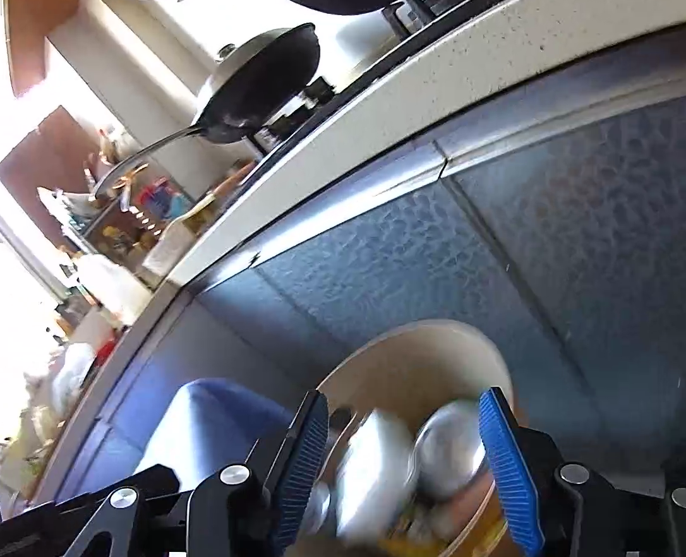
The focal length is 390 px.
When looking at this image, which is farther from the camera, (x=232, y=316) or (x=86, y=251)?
(x=86, y=251)

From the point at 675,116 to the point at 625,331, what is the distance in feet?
0.657

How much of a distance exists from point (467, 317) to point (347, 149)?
212 millimetres

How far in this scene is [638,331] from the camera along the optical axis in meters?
0.260

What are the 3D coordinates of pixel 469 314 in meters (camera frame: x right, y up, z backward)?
(0.128, -0.036, -0.381)

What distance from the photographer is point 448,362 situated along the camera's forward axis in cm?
28.4

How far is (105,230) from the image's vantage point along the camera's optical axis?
1.119 meters

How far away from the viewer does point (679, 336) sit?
23.2cm

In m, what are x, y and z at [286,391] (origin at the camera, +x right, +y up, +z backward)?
(-0.150, -0.285, -0.966)

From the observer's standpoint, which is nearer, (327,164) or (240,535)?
(240,535)

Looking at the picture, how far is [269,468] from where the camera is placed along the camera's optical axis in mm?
84

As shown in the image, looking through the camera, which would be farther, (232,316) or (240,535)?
(232,316)

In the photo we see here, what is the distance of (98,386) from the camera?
28.17 inches

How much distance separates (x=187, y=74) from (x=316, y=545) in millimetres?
1206

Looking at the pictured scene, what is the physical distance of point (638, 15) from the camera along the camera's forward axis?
108 millimetres

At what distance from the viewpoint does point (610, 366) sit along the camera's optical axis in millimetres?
311

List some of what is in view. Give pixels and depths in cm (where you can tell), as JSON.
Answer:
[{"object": "blurred white carton", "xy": [371, 473]}, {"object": "bin", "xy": [397, 360], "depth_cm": 31.4}]

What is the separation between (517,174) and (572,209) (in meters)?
0.045
